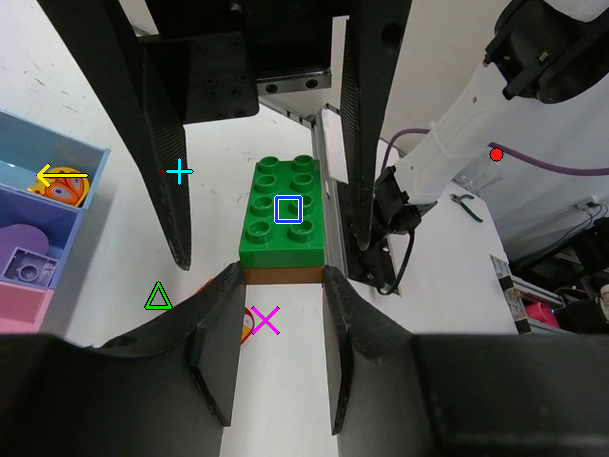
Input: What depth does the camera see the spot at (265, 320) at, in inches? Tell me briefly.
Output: Around 18.0 inches.
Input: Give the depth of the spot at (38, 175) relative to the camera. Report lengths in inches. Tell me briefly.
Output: Approximately 13.7 inches.
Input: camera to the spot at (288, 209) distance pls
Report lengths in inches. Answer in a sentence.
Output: The depth is 5.9 inches.
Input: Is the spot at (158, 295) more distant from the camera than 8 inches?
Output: Yes.
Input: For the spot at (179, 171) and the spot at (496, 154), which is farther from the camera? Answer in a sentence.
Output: The spot at (496, 154) is deeper.
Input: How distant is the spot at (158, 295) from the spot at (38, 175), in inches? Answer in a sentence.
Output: I get 6.3 inches.
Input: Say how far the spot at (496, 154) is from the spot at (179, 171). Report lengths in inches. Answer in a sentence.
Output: I get 39.7 inches.
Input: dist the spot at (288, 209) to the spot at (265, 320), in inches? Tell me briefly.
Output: Approximately 12.9 inches.
